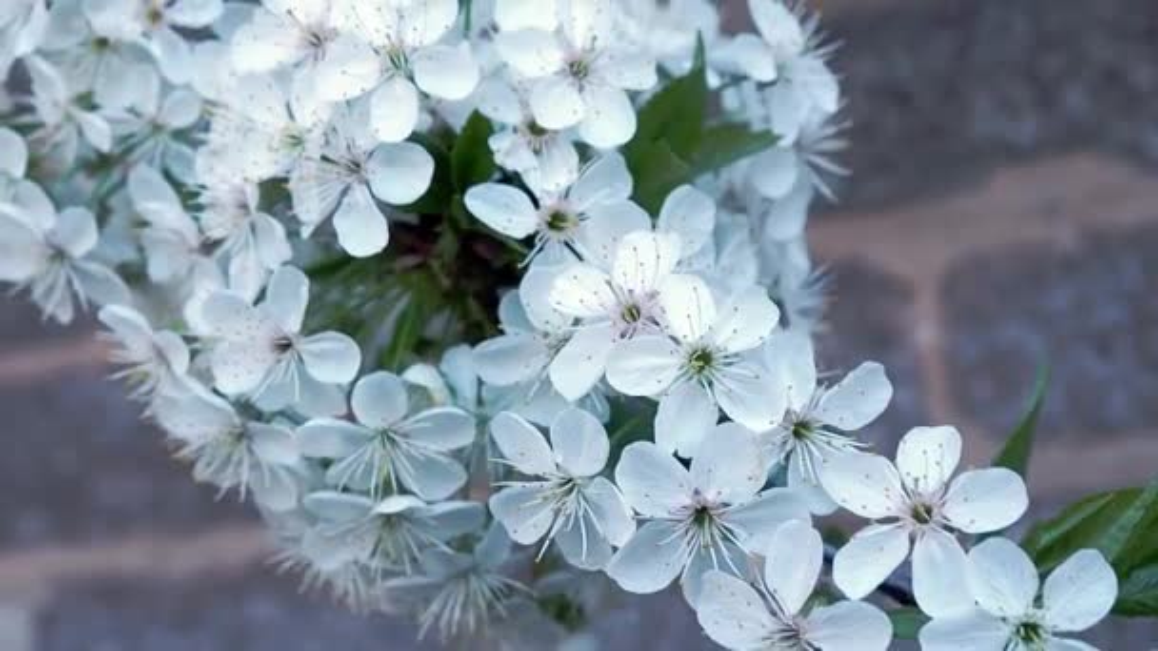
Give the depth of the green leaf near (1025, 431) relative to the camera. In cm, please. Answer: 42.4
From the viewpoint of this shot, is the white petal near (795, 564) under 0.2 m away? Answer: No.
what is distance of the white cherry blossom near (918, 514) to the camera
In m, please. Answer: 0.381
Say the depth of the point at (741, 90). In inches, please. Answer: 18.7
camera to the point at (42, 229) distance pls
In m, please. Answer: 0.457
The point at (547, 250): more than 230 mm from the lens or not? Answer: Yes.
